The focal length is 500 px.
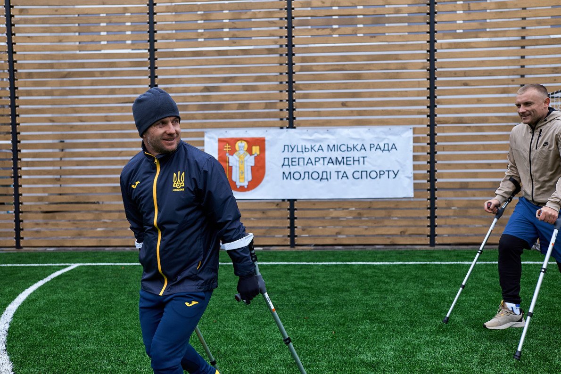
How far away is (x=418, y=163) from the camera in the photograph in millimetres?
8734

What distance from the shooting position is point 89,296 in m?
5.56

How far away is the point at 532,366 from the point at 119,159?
7.38 m

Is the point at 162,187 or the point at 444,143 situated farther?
the point at 444,143

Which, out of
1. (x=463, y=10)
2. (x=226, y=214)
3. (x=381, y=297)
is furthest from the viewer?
(x=463, y=10)

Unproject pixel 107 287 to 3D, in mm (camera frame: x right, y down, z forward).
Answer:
(-2071, 1201, 6008)

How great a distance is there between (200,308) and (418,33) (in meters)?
7.65

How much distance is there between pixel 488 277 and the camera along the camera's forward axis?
616 cm

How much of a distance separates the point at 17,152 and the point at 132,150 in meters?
2.08

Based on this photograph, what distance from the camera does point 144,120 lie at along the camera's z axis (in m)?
2.47

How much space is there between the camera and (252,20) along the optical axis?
8.81 meters

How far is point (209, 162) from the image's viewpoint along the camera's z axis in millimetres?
2506

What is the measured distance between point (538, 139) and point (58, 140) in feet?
26.0

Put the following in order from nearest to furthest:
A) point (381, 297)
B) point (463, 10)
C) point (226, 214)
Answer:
point (226, 214), point (381, 297), point (463, 10)

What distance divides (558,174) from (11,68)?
8.85 m

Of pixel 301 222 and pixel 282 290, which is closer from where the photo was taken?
pixel 282 290

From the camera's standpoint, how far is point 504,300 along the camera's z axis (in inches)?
165

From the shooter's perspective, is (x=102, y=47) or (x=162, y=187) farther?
(x=102, y=47)

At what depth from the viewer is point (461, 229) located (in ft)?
28.5

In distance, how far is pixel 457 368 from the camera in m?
3.45

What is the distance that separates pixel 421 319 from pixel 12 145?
7743 mm

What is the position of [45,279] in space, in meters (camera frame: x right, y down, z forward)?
(-3.02, 1.19, 6.46)

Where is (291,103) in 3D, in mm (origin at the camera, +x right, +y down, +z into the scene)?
(194, -1464, 8766)
